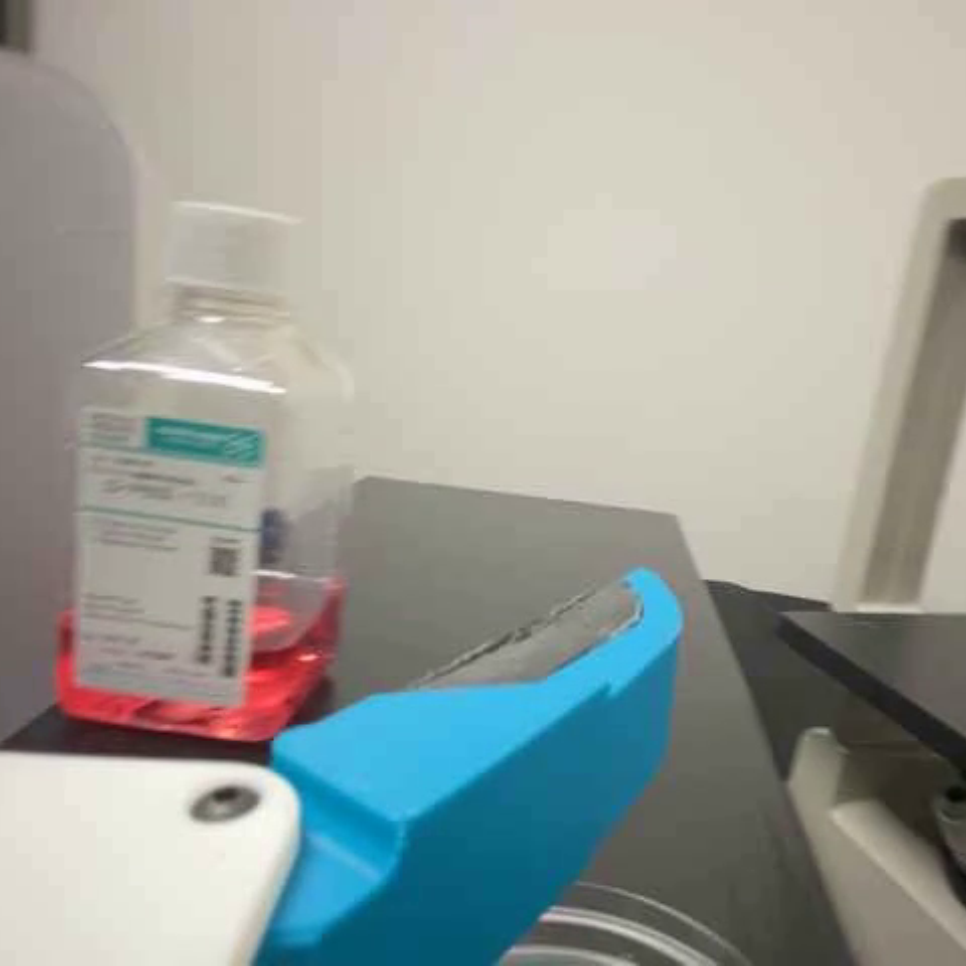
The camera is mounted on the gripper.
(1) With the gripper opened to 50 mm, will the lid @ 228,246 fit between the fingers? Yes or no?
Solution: Yes.
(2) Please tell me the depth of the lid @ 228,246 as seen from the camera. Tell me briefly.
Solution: Looks like 269 mm.
